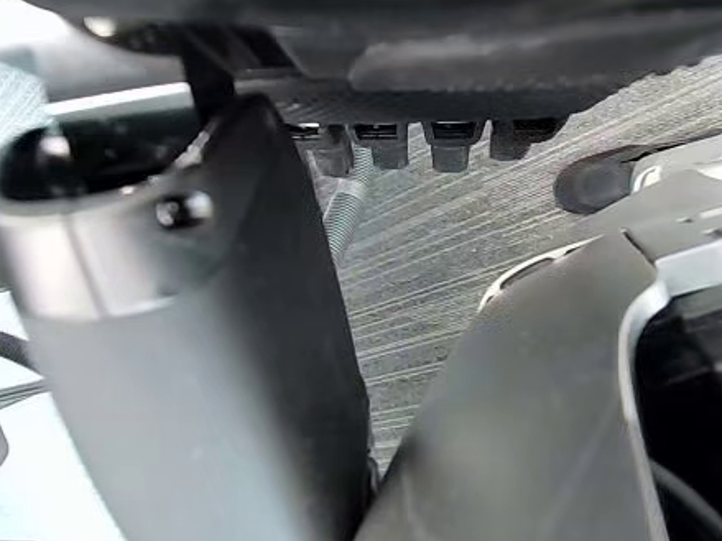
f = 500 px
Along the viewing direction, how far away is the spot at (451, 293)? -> 27.3 inches
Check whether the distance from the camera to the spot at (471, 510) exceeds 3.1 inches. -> no
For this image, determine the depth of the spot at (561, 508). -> 1.9 inches
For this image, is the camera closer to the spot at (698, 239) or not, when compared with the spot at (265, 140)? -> no
